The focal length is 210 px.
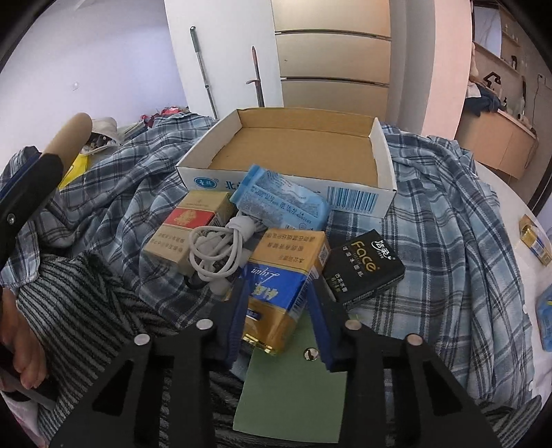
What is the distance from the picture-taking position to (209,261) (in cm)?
14.9

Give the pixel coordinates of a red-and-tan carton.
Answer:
(188, 227)

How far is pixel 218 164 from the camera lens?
28.1cm

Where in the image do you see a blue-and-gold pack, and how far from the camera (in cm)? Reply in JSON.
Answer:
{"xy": [281, 286], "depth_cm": 12.2}

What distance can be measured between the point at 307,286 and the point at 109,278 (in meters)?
0.187

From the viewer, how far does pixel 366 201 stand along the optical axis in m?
0.188

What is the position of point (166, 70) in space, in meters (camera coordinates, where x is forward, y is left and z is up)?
(2.174, 1.630, 2.388)

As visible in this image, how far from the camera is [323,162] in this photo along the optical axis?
0.264m

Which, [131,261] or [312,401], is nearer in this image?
[312,401]

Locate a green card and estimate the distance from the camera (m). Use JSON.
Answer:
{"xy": [293, 389], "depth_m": 0.094}

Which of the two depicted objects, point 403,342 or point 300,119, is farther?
point 300,119

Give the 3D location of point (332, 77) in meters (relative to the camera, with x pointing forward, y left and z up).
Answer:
(0.756, -0.260, 0.696)

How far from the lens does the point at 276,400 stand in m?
0.089

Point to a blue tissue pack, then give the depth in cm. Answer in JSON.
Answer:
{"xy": [281, 200], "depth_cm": 17.2}

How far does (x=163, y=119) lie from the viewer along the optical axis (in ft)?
1.306

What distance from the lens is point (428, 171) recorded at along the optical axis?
226 mm

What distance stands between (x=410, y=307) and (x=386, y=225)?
87 millimetres

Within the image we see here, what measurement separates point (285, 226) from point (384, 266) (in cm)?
8.3

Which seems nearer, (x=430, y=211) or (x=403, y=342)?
(x=403, y=342)

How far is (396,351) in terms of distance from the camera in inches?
2.41

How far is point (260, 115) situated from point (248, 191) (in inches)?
8.85

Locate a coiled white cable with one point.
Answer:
(221, 245)
